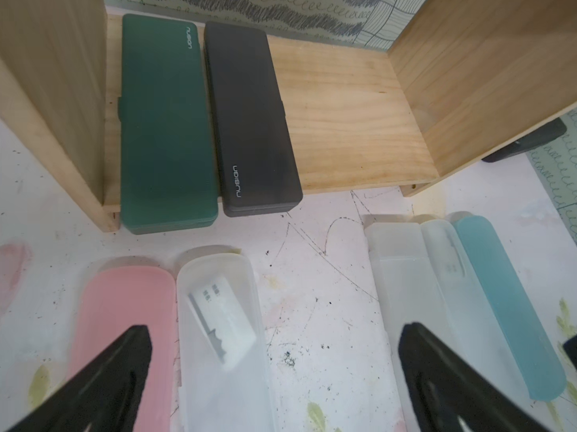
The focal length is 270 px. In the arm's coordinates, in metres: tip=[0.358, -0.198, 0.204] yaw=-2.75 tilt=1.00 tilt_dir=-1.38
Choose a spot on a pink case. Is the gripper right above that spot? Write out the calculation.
Pink case: at (128, 296)
Going straight down, the gripper lands at: (220, 342)
Error right in the picture ≈ -0.084 m
Error up in the picture ≈ 0.033 m
Picture right, in the arm's axes = (cos(yaw), sin(yaw)) = (cos(-2.75), sin(-2.75)) = (-0.924, -0.382)
Picture up, in the arm's axes = (-sin(yaw), cos(yaw)) = (0.382, -0.924)
Move = error right · picture right + error up · picture up = -0.084 · (-0.924, -0.382) + 0.033 · (0.382, -0.924) = (0.090, 0.002) m
Goal = tip + move = (0.358, -0.198) + (0.090, 0.002) = (0.448, -0.196) m
Distance to move = √(0.090² + 0.002²) = 0.090 m
Lined up (within 0.02 m)? 0.090 ≥ 0.02, so no
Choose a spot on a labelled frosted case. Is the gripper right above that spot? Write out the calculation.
Labelled frosted case: at (226, 403)
Going straight down, the gripper lands at: (220, 342)
Error right in the picture ≈ 0.010 m
Error up in the picture ≈ -0.045 m
Picture right, in the arm's axes = (cos(yaw), sin(yaw)) = (cos(-2.75), sin(-2.75)) = (-0.924, -0.382)
Picture up, in the arm's axes = (-sin(yaw), cos(yaw)) = (0.382, -0.924)
Move = error right · picture right + error up · picture up = 0.010 · (-0.924, -0.382) + (-0.045) · (0.382, -0.924) = (-0.026, 0.038) m
Goal = tip + move = (0.358, -0.198) + (-0.026, 0.038) = (0.332, -0.160) m
Distance to move = √((-0.026)² + 0.038²) = 0.046 m
Lined up (within 0.02 m)? 0.046 ≥ 0.02, so no
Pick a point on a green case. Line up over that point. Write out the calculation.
Green case: at (168, 184)
Going straight down, the gripper lands at: (220, 342)
Error right in the picture ≈ -0.058 m
Error up in the picture ≈ 0.100 m
Picture right, in the arm's axes = (cos(yaw), sin(yaw)) = (cos(-2.75), sin(-2.75)) = (-0.924, -0.382)
Picture up, in the arm's axes = (-sin(yaw), cos(yaw)) = (0.382, -0.924)
Move = error right · picture right + error up · picture up = -0.058 · (-0.924, -0.382) + 0.100 · (0.382, -0.924) = (0.092, -0.070) m
Goal = tip + move = (0.358, -0.198) + (0.092, -0.070) = (0.450, -0.268) m
Distance to move = √(0.092² + (-0.070)²) = 0.116 m
Lined up before moving (within 0.02 m)? 0.116 ≥ 0.02, so no
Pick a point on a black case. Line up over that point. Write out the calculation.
Black case: at (260, 186)
Going straight down, the gripper lands at: (220, 342)
Error right in the picture ≈ 0.015 m
Error up in the picture ≈ 0.109 m
Picture right, in the arm's axes = (cos(yaw), sin(yaw)) = (cos(-2.75), sin(-2.75)) = (-0.924, -0.382)
Picture up, in the arm's axes = (-sin(yaw), cos(yaw)) = (0.382, -0.924)
Move = error right · picture right + error up · picture up = 0.015 · (-0.924, -0.382) + 0.109 · (0.382, -0.924) = (0.028, -0.106) m
Goal = tip + move = (0.358, -0.198) + (0.028, -0.106) = (0.386, -0.304) m
Distance to move = √(0.028² + (-0.106)²) = 0.110 m
Lined up before moving (within 0.02 m)? 0.110 ≥ 0.02, so no
